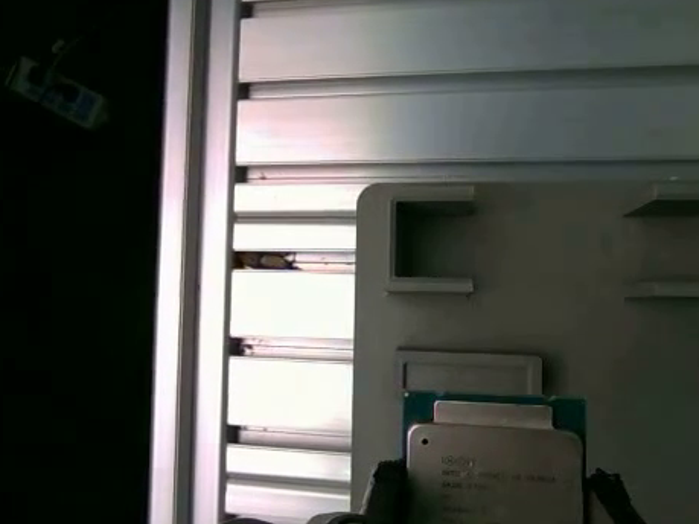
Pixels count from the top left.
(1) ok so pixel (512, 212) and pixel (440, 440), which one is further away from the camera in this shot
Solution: Pixel (512, 212) is more distant.
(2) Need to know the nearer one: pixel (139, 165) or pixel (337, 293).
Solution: Pixel (337, 293) is closest.
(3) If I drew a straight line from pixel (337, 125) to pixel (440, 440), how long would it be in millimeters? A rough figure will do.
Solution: About 158mm.
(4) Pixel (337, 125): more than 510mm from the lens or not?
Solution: nope
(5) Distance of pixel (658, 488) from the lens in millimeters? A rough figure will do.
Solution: It's roughly 237mm from the lens.
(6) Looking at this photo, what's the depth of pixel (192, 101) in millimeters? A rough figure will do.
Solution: Roughly 279mm.
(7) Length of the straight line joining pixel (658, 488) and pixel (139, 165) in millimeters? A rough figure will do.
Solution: I'd say 1015mm.
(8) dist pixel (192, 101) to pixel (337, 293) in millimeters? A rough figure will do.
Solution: I'd say 113mm.
